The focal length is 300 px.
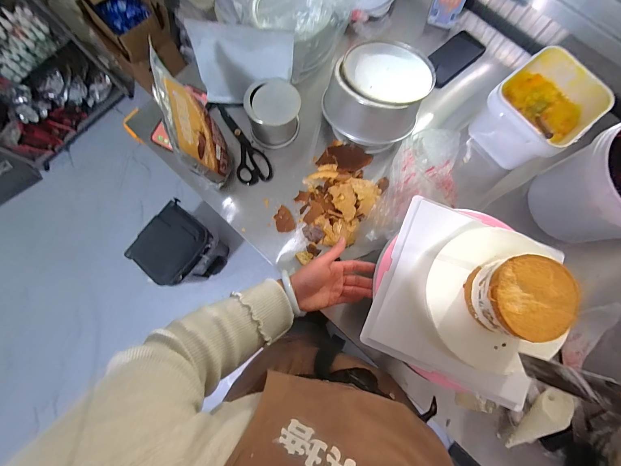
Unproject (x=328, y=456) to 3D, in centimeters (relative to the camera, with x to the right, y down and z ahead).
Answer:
(1.5, 18.9, 25.3)

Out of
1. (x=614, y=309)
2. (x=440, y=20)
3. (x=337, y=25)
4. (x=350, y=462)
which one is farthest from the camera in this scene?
(x=440, y=20)

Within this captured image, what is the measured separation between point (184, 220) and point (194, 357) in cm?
78.6

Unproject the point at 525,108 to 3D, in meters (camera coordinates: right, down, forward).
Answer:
(0.445, -0.259, 0.620)

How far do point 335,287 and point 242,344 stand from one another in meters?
0.181

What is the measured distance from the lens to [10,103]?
47.37 inches

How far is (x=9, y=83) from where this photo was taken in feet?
3.778

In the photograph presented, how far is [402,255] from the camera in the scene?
502 millimetres

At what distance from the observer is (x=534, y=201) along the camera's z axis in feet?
2.222

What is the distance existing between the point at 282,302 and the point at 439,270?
23.6 cm

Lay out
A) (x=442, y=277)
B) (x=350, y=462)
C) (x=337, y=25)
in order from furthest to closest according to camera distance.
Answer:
(x=337, y=25)
(x=442, y=277)
(x=350, y=462)

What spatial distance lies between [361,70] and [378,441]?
0.605 meters

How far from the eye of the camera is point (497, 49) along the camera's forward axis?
30.84 inches

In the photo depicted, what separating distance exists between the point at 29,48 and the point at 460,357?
1.650 m

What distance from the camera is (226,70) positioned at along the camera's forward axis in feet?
2.056

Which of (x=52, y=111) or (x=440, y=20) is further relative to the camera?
(x=52, y=111)

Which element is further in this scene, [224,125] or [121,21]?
[121,21]

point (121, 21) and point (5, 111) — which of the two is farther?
point (5, 111)

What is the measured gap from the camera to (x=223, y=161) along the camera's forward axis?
1.988ft

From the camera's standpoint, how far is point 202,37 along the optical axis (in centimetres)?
57.7

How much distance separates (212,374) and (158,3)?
1315 millimetres

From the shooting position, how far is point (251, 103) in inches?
23.41

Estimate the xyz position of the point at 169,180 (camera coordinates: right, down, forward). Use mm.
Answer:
(-685, -257, 1449)
